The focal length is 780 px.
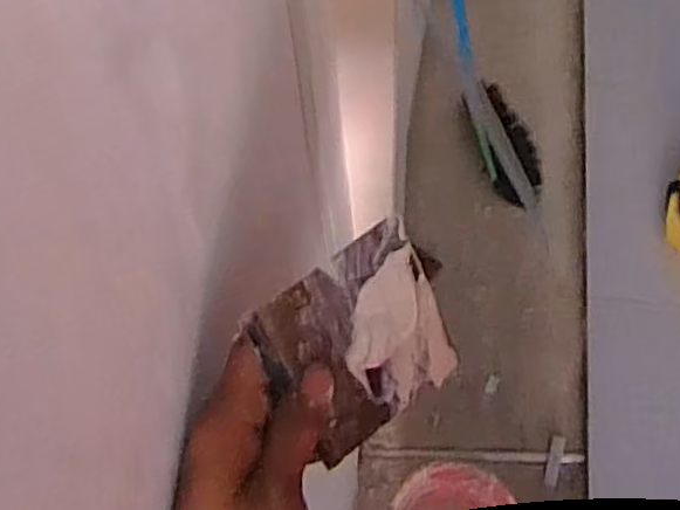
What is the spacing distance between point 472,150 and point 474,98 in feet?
0.370

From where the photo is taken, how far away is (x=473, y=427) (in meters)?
1.554

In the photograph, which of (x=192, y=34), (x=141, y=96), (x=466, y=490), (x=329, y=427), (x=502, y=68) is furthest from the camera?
(x=502, y=68)

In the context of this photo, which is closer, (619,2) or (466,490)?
(466,490)

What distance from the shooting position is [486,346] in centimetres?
157.3

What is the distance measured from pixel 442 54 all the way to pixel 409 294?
1379mm

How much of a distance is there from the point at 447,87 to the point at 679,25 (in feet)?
2.126

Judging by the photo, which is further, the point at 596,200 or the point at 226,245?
the point at 596,200

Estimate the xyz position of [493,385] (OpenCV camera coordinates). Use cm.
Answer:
(30.8, 26.3, 156.8)

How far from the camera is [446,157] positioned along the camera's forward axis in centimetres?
172.3

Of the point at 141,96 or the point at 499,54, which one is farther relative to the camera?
the point at 499,54

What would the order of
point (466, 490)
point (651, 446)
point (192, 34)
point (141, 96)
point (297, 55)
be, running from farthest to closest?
1. point (651, 446)
2. point (466, 490)
3. point (297, 55)
4. point (192, 34)
5. point (141, 96)

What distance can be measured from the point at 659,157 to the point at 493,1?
692mm

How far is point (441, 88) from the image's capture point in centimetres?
169.3

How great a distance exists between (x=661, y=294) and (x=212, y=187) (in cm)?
154.0

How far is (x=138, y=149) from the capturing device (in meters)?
0.278

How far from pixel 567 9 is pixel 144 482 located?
2.068 m

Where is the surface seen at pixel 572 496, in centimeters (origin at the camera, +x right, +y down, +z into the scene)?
(45.4, 47.1, 151.4)

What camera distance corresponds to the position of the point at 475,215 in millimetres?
1733

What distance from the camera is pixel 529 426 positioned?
5.125ft

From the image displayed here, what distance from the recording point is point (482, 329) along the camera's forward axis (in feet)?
5.169

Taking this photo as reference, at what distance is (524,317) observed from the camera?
5.677 feet

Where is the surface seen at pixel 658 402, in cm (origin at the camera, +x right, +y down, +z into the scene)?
(69.7, 32.4, 169.2)
